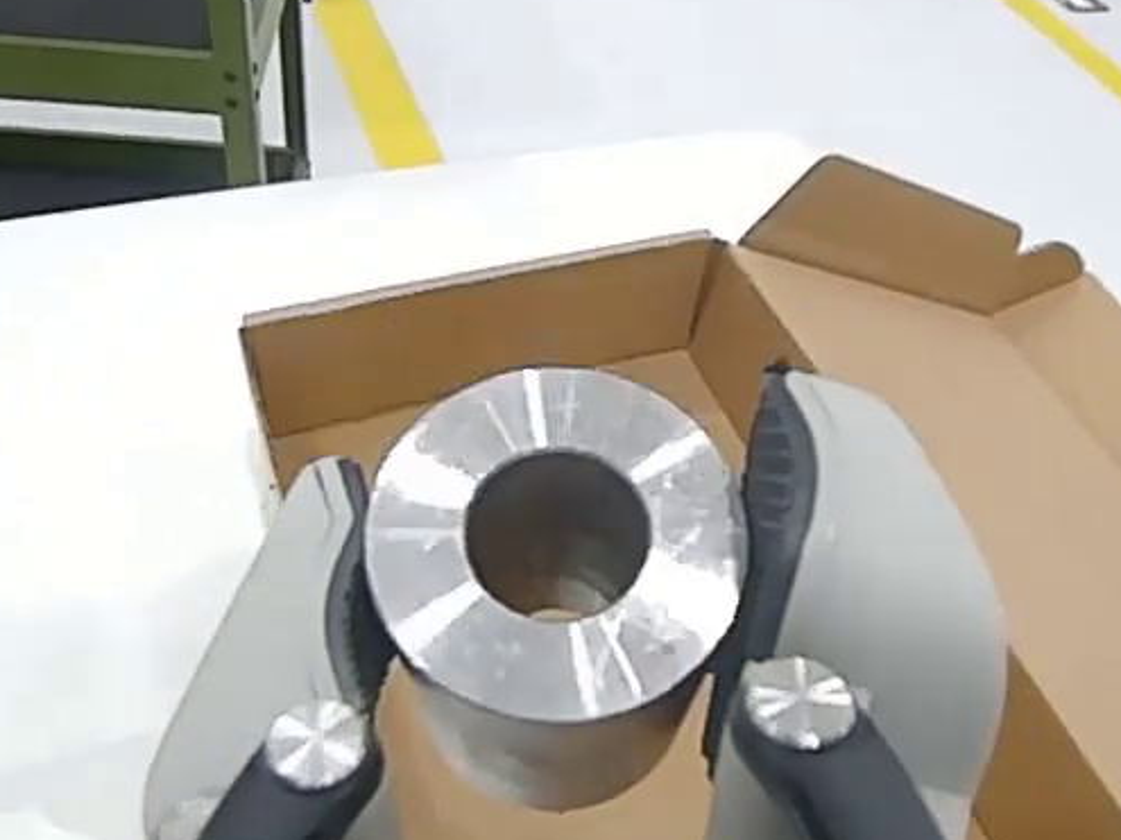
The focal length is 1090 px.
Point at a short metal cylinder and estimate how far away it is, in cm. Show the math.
Location: (567, 687)
Endpoints: (399, 654), (737, 505)
Apparent span = sqrt((737 - 399)**2 + (654 - 505)**2) = 369 px
Real span ~ 3.7 cm
Distance = focal length * real span / apparent span = 1090 * 3.7 / 369 = 10.9 cm
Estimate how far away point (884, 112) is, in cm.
180.6
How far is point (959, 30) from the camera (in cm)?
202.0
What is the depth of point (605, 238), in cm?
56.9
